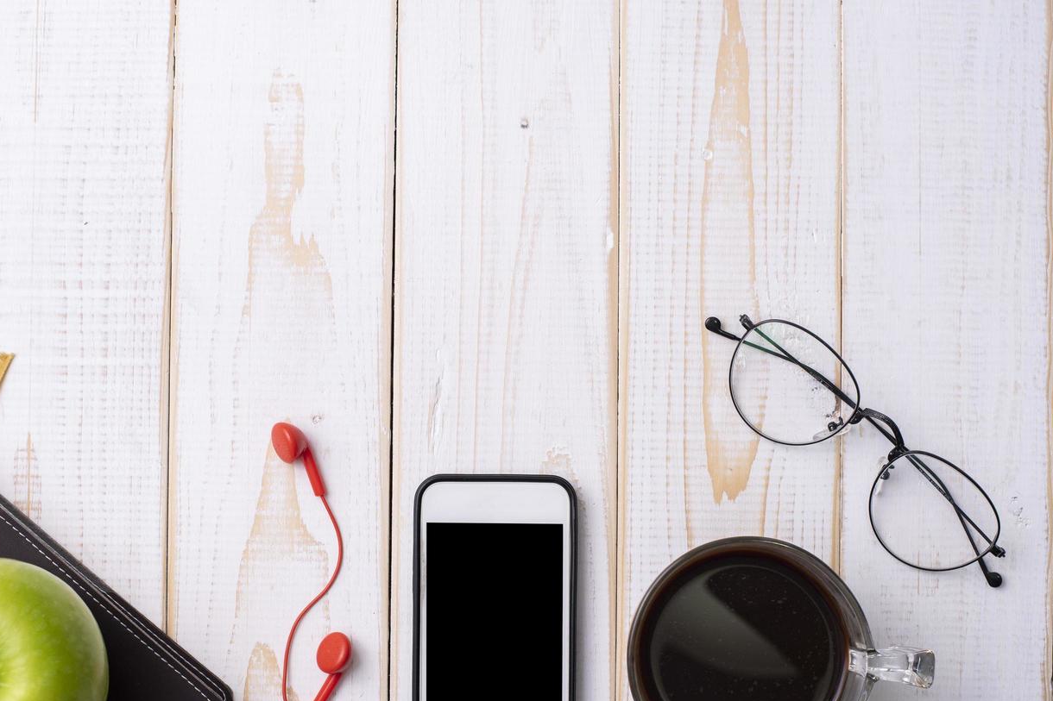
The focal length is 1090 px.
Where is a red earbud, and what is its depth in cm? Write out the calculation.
Position in the image: (295, 450)
Endpoints: (276, 423), (323, 494)
Span in pixels = √((323 - 276)² + (494 - 423)²) = 85 px
Actual span ≈ 3.2 cm
Distance from the camera = focal length × actual span / span in pixels = 1090 × 3.2 / 85 = 41.0 cm
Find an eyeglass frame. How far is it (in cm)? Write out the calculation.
Position in the image: (881, 428)
Endpoints: (709, 317), (1000, 575)
Span in pixels = √((1000 - 709)² + (575 - 317)²) = 389 px
Actual span ≈ 14.9 cm
Distance from the camera = focal length × actual span / span in pixels = 1090 × 14.9 / 389 = 41.8 cm
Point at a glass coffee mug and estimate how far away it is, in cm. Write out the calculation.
Position in the image: (757, 659)
Endpoints: (630, 651), (932, 669)
Span in pixels = √((932 - 630)² + (669 - 651)²) = 303 px
Actual span ≈ 10.6 cm
Distance from the camera = focal length × actual span / span in pixels = 1090 × 10.6 / 303 = 38.1 cm
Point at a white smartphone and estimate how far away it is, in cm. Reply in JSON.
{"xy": [494, 640], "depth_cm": 41.2}
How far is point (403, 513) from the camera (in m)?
0.421
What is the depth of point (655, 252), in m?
0.424
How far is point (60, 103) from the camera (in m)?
0.429
